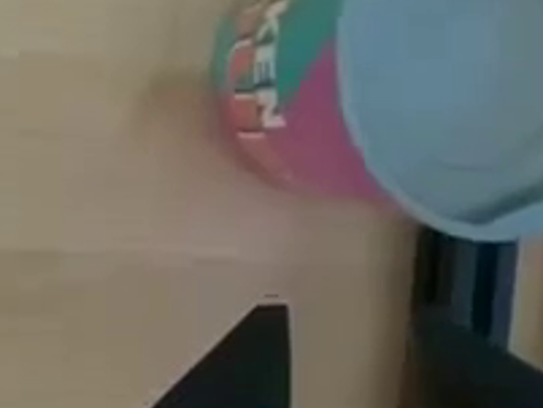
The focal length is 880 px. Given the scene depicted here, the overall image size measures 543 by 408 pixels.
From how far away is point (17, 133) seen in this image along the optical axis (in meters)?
0.215

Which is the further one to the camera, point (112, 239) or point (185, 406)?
point (112, 239)

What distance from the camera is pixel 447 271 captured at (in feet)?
0.804

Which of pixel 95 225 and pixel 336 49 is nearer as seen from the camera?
pixel 336 49

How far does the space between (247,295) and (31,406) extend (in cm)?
6.2

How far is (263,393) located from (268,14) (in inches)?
5.10

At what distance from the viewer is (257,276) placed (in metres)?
0.238

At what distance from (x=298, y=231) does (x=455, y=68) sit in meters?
0.088

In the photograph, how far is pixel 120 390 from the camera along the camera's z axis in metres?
0.228

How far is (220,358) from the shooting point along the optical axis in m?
0.085

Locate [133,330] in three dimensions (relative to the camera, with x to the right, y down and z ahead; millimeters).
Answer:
(-36, 33, 228)

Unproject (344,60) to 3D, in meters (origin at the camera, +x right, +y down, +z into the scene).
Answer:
(0.013, -0.025, 0.151)

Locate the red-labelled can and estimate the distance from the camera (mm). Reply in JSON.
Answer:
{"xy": [455, 55], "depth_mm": 163}

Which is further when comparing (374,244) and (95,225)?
(374,244)

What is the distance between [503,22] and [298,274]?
0.327ft

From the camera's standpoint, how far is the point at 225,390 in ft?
0.255

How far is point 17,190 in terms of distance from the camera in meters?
0.216

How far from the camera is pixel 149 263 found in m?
0.228
